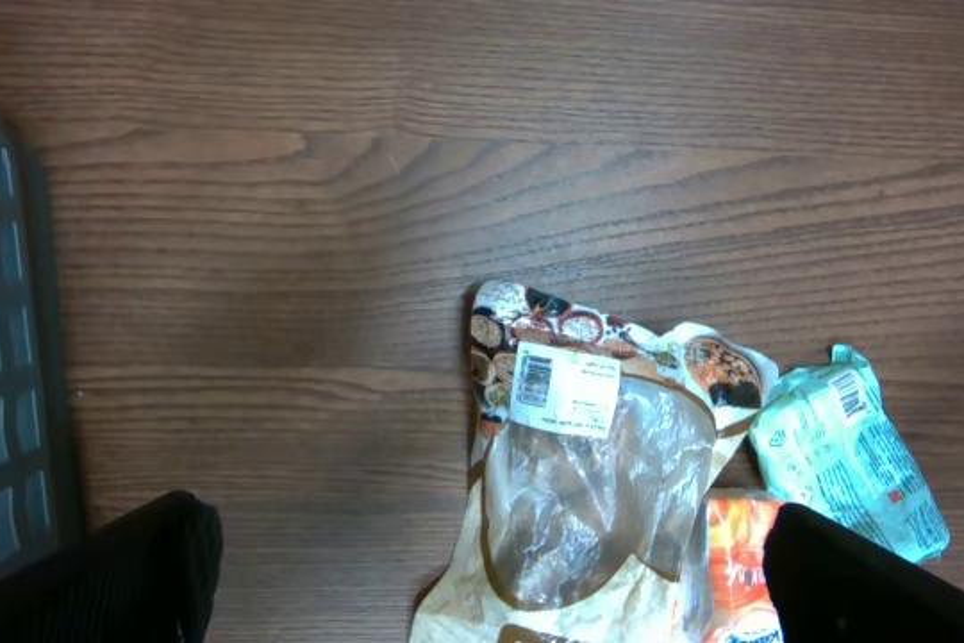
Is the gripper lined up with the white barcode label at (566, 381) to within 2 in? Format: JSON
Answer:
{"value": false}
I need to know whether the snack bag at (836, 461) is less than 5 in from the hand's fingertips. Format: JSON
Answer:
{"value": false}
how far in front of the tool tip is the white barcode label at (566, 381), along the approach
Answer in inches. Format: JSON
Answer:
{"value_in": 6.3}
